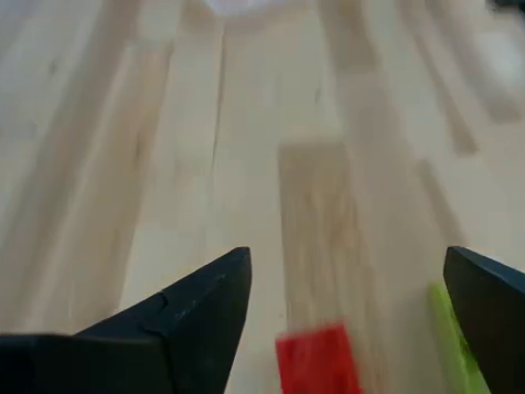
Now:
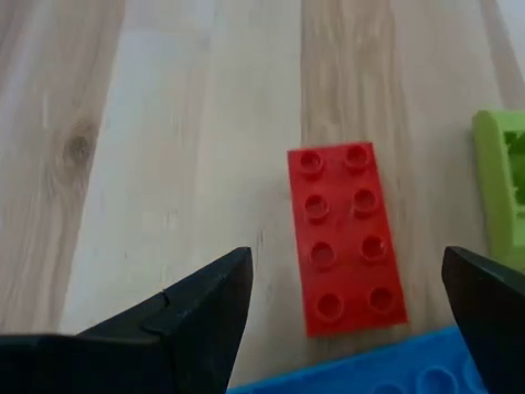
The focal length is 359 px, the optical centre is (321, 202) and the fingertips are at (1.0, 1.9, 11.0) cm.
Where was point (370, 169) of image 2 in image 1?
[343, 346]
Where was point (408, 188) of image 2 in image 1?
[380, 355]
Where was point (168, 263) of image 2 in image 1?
out of view
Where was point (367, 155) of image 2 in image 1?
[340, 335]
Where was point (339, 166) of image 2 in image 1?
[317, 347]
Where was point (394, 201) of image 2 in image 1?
[368, 368]
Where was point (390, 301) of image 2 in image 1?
out of view
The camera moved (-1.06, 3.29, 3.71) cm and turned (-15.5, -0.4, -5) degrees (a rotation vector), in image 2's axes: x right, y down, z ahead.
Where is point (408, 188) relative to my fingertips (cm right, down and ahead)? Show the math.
Match in image 1: (380, 355)
Lens distortion: small
With the camera's turn undone = (380, 355) rotated by (15.5, 0.4, 5) degrees = (370, 254)
Shift in y = 254 - 188 = 66 px
Pixels from centre = 254 - 202 = 52 px
Depth = (focal length * move down - pixels from centre * move ahead) / shift = (359 * 3.29 - 52 * 3.71) / 66 = (1181.11 - 192.92) / 66 = 988.19 / 66 = 15.0 cm
Right of the camera = (x - centre x) * depth / focal length = (408 - 321) * 15.0 / 359 = 3.6 cm
Down from the camera = (y - centre y) * depth / focal length = (188 - 202) * 15.0 / 359 = -0.6 cm
Offset = (right, down, depth) - fingertips = (3.6, -0.6, 15.0) - (1.0, 1.9, 11.0) = (2.6, -2.5, 4.0) cm
Would the fingertips close on that exact spot? no
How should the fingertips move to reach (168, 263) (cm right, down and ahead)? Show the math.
Match in image 1: out of view, so can't triangulate
Estimated depth ~ 13.6 cm
Right of the camera = (x - centre x) * depth / focal length = (168 - 321) * 13.6 / 359 = -5.8 cm
Down from the camera = (y - centre y) * depth / focal length = (263 - 202) * 13.6 / 359 = 2.3 cm
Offset = (right, down, depth) - fingertips = (-5.8, 2.3, 13.6) - (1.0, 1.9, 11.0) = (-6.8, 0.4, 2.6) cm
Would the fingertips close on that exact spot? no
